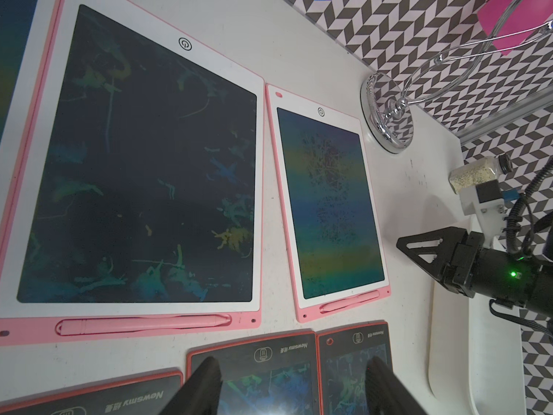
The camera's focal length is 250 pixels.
[INFO] L/R of the pink tablet near (328,207) w.r.t. gripper: Right.
[INFO] end effector advance needed to reach the pink tablet near (328,207): 27 cm.
